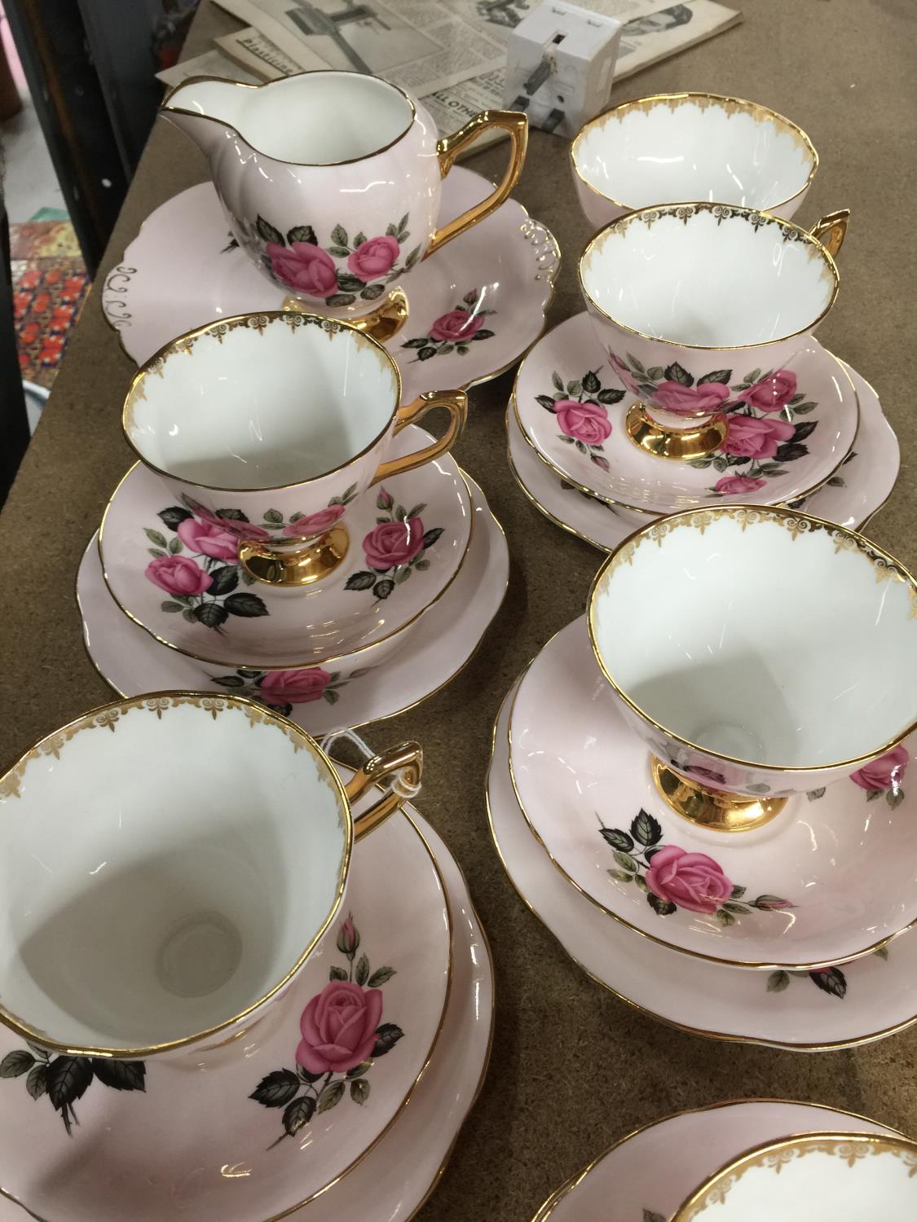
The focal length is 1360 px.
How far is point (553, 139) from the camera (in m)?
0.622
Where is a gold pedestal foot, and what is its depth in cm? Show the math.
Location: (713, 803)
Endpoints: (653, 780), (769, 821)
Span in the image = sqrt((769 - 653)**2 + (821 - 780)**2) = 123 px
Physical span ~ 3.5 cm
Distance from the camera = focal length * physical span / span in the image = 1360 * 3.5 / 123 = 38.7 cm
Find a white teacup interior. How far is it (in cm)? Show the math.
Location: (263, 405)
Endpoints: (126, 424), (395, 385)
Span in the image = sqrt((395 - 126)**2 + (424 - 385)**2) = 272 px
Physical span ~ 8.8 cm
Distance from the camera = focal length * physical span / span in the image = 1360 * 8.8 / 272 = 44.0 cm
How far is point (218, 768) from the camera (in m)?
0.360
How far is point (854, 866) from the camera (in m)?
0.367
